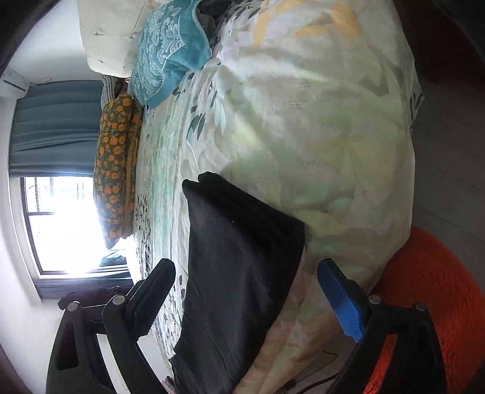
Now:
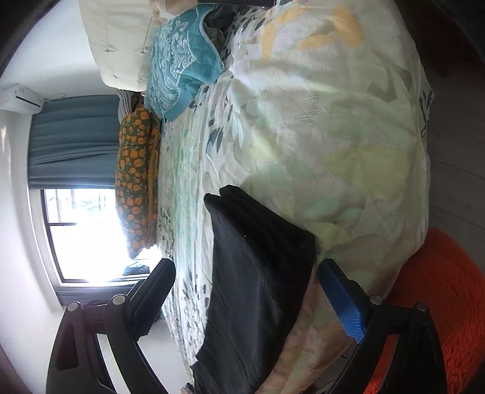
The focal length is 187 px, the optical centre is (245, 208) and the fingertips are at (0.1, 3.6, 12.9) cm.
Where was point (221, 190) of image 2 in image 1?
[200, 177]
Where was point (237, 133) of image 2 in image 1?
[219, 119]
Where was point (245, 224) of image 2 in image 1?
[232, 209]
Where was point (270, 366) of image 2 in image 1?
[251, 359]
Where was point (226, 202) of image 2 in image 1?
[206, 188]
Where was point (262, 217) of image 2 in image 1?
[247, 203]
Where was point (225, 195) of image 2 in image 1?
[204, 181]
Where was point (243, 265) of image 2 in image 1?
[225, 253]
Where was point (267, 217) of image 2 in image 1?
[252, 204]
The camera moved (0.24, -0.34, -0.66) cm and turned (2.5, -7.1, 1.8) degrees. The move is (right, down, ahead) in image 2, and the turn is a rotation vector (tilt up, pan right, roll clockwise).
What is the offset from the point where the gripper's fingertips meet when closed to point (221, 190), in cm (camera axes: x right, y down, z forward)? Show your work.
In image 1: (200, 177)
Lens distortion: small
With the camera's turn undone = (200, 177) rotated by (-2.5, 7.1, -1.8) degrees = (223, 187)
Parallax in y = 187 - 190 = -3 px, too small to triangulate
Depth ≈ 19.4 cm
Right of the camera = (x - centre x) * depth / focal length = (221 - 245) * 19.4 / 187 = -2.5 cm
Down from the camera = (y - centre y) * depth / focal length = (190 - 208) * 19.4 / 187 = -1.9 cm
Offset = (right, down, depth) - fingertips = (-2.5, -1.9, 19.4) - (0.1, 3.6, 12.9) = (-2.6, -5.5, 6.5) cm
Would closing now pinch that exact spot? no
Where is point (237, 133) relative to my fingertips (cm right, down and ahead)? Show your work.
In image 1: (219, 119)
Lens distortion: small
With the camera's turn undone = (219, 119) rotated by (-2.5, 7.1, -1.8) degrees = (240, 130)
Parallax in x = 240 - 237 = 3 px, too small to triangulate
Depth ≈ 20.0 cm
Right of the camera ≈ -0.9 cm
Down from the camera ≈ -8.5 cm
Offset = (right, down, depth) - fingertips = (-0.9, -8.5, 20.0) - (0.1, 3.6, 12.9) = (-1.0, -12.1, 7.1) cm
Would closing now pinch that exact spot? no
